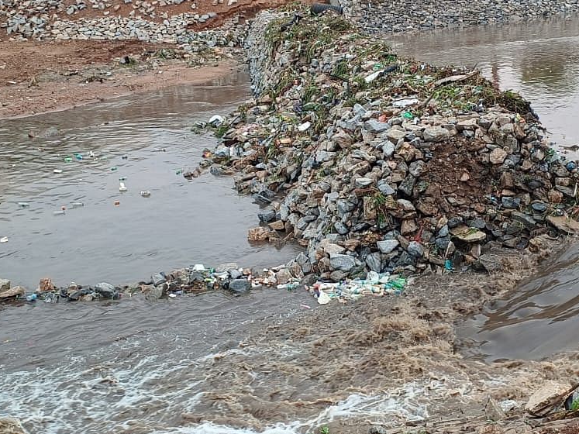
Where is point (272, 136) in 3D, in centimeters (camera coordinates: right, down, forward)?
(-28, -142, 1498)

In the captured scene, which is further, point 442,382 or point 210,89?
point 210,89

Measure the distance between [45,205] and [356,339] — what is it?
7216 millimetres

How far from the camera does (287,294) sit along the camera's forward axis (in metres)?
9.48

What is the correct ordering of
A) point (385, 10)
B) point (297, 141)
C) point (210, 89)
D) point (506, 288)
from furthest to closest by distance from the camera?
1. point (385, 10)
2. point (210, 89)
3. point (297, 141)
4. point (506, 288)

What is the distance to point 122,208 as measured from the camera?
1329 cm

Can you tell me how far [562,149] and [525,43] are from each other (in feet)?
49.3

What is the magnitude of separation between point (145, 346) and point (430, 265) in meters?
3.21

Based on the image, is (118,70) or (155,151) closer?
(155,151)

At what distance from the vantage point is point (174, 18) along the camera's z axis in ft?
105

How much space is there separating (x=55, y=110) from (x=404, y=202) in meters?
13.9

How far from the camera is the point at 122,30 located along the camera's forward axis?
31.6 meters

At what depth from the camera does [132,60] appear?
88.9 ft

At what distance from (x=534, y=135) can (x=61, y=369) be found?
6107 mm

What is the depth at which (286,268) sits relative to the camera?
989 cm

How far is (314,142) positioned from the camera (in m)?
13.2

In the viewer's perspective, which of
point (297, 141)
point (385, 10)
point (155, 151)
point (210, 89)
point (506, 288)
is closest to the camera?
point (506, 288)

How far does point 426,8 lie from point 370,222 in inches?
1015

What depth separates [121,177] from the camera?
1512 cm

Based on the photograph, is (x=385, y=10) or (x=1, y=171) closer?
(x=1, y=171)

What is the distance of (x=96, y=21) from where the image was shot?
32.2 m

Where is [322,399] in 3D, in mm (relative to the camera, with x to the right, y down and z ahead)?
(282, 1538, 7225)

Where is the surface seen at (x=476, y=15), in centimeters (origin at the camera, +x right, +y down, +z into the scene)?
(755, -818, 3372)
